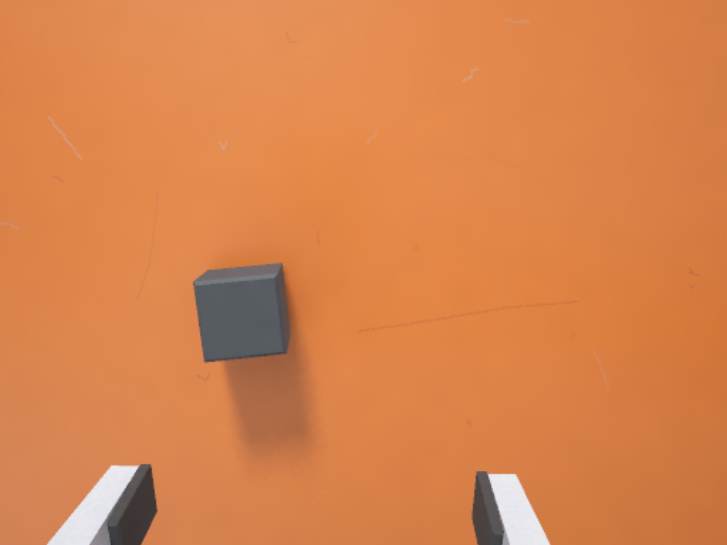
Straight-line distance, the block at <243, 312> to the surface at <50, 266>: 0.064 m.
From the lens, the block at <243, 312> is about 0.152 m away.
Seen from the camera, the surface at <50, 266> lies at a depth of 0.168 m.
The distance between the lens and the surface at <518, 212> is 0.176 m.
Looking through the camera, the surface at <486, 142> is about 0.172 m away.
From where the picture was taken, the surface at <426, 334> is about 0.180 m away.
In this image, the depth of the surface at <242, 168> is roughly 0.168 m.
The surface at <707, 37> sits 0.173 m from the camera.
